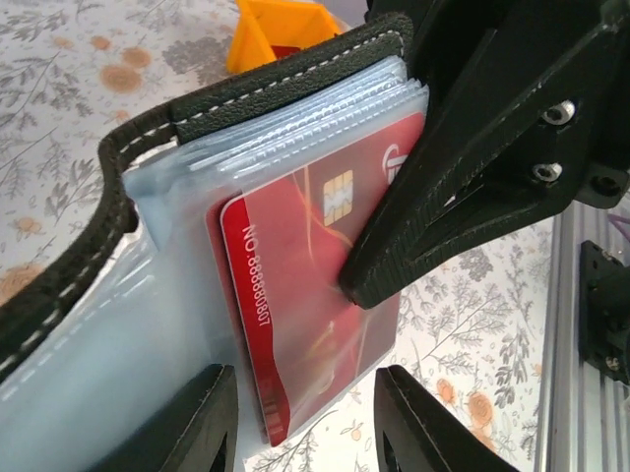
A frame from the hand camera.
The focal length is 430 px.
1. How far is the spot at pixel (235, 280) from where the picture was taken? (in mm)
81 millimetres
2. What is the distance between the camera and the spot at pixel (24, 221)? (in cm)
31.8 centimetres
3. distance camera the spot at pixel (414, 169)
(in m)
0.098 metres
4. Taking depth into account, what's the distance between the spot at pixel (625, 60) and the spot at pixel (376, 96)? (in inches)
2.5 inches
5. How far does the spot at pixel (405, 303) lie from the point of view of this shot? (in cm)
43.4 centimetres
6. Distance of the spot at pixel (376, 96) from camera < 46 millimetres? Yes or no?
no
